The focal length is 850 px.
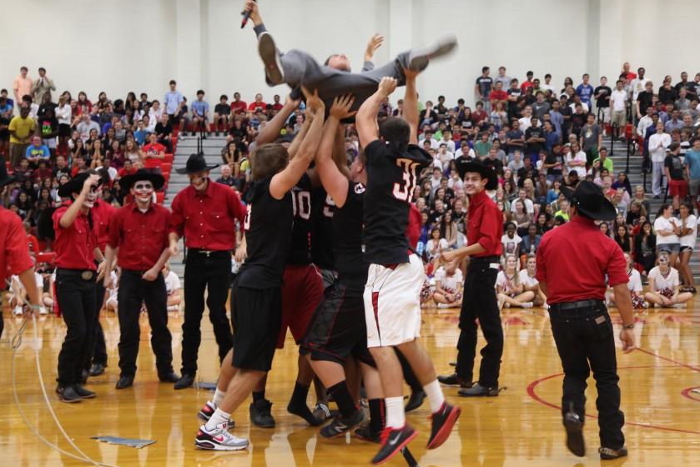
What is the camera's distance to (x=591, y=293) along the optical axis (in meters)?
5.54

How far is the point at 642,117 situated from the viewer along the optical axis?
22.2 metres

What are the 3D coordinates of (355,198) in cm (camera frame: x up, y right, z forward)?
(24, 4, 596)

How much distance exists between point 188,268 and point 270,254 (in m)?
2.06

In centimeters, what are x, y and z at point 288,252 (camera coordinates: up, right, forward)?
(-14, -45, 621)

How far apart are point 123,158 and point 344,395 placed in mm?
16015

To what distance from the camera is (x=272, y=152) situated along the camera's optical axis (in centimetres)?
620

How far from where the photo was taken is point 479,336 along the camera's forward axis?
36.1 ft

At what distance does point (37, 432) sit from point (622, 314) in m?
4.25

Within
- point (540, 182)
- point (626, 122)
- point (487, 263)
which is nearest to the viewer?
point (487, 263)

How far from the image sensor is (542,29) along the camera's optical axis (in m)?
26.2

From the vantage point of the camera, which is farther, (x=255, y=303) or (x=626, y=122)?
(x=626, y=122)

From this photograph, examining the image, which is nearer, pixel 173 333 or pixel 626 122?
pixel 173 333

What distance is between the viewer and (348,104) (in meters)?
5.90

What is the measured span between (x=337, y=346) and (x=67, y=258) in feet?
9.54

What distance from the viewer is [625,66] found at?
79.8 ft

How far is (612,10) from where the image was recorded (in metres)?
25.7

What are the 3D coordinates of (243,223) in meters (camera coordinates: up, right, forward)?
(0.09, -0.96, 7.66)

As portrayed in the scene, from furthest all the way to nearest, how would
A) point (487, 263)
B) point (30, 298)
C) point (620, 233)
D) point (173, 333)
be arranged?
point (620, 233) → point (173, 333) → point (487, 263) → point (30, 298)

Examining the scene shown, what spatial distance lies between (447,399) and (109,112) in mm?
17335

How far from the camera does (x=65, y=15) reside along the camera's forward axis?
2501cm

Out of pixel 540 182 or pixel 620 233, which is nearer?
pixel 620 233

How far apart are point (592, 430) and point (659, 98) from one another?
18.5m
